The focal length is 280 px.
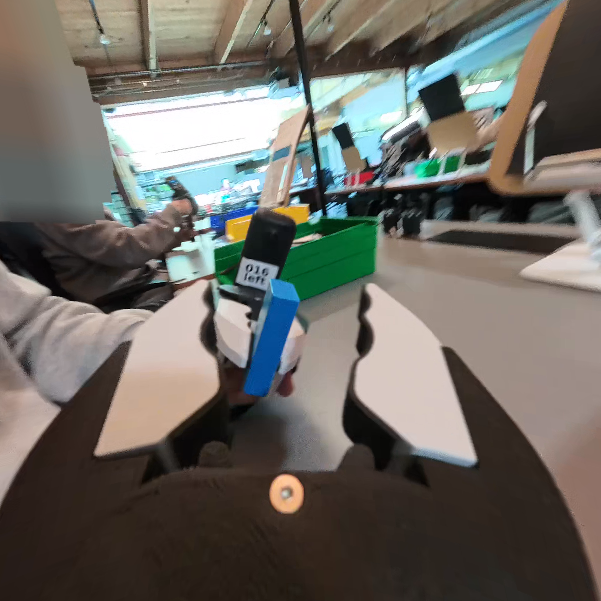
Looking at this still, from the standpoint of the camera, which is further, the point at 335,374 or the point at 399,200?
the point at 399,200

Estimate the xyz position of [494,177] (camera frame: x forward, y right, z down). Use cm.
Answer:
(42.5, 28.1, -17.9)

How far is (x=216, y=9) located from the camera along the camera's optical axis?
157.90 inches

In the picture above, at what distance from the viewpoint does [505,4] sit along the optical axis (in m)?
5.127

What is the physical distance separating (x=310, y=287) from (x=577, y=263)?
0.396m

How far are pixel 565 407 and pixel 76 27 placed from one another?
19.791ft

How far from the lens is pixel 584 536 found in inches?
6.19

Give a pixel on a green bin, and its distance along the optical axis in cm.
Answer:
[334,253], 50.6 cm

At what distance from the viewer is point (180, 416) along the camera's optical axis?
6.6 cm

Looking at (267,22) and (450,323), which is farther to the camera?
(267,22)

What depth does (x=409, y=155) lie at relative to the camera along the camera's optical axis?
10.523 ft

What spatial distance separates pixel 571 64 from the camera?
1.155ft

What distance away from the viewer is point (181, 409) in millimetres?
68

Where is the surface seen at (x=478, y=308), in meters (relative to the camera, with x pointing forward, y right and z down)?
(0.379, 0.230, 0.011)

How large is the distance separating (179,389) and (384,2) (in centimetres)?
672.1

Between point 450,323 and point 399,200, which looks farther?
point 399,200

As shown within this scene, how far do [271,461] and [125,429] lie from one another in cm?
19.4

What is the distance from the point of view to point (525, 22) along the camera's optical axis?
5113 mm

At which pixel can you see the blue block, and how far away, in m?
[272, 337], 0.148 m
